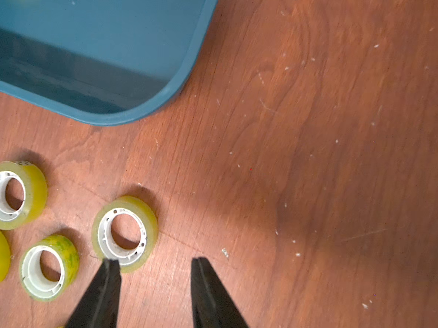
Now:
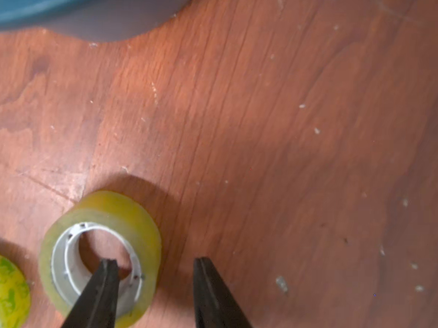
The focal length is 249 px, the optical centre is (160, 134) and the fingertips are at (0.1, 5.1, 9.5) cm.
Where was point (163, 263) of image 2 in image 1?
[158, 236]
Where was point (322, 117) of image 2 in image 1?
[241, 159]
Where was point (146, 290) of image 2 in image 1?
[147, 250]
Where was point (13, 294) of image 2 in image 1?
[72, 257]
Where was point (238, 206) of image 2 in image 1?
[200, 206]
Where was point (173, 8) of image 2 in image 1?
[166, 105]
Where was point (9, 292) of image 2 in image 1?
[69, 255]
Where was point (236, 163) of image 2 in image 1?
[198, 182]
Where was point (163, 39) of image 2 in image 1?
[162, 117]
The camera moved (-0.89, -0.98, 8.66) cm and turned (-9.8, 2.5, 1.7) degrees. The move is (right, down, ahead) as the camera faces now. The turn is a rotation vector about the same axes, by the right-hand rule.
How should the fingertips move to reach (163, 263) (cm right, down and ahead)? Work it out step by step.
Same point in image 1: (158, 236)
Lens distortion: small
Corrected for the turn = (158, 236) rotated by (9.8, -2.5, -1.7) degrees = (150, 189)
Disparity in y = 189 - 263 = -74 px
Pixels from centre = 189 - 134 = 55 px
Depth = (focal length * move down - pixels from centre * move ahead) / disparity = (249 * (-0.98) - 55 * 8.66) / (-74) = (-244.02 - 476.3) / (-74) = -720.32 / (-74) = 9.7 cm
Right of the camera: about 0.1 cm
Down from the camera: about 4.7 cm
Offset = (right, down, depth) - fingertips = (0.1, 4.7, 9.7) - (0.1, 5.1, 9.5) = (0.0, -0.4, 0.2) cm
Between the fingers? yes
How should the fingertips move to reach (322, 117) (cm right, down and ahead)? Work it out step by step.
Same point in image 1: (241, 159)
Lens distortion: small
Corrected for the turn = (241, 159) rotated by (9.8, -2.5, -1.7) degrees = (229, 114)
Disparity in x = 229 - 322 = -93 px
Pixels from centre = 229 - 160 = 69 px
Depth = (focal length * move right - pixels from centre * move ahead) / disparity = (249 * (-0.89) - 69 * 8.66) / (-93) = (-221.61 - 597.54) / (-93) = -819.15 / (-93) = 8.8 cm
Right of the camera = (x - centre x) * depth / focal length = (322 - 160) * 8.8 / 249 = 5.7 cm
Down from the camera = (y - centre y) * depth / focal length = (117 - 134) * 8.8 / 249 = -0.6 cm
Offset = (right, down, depth) - fingertips = (5.7, -0.6, 8.8) - (0.1, 5.1, 9.5) = (5.6, -5.7, -0.7) cm
Between the fingers? no
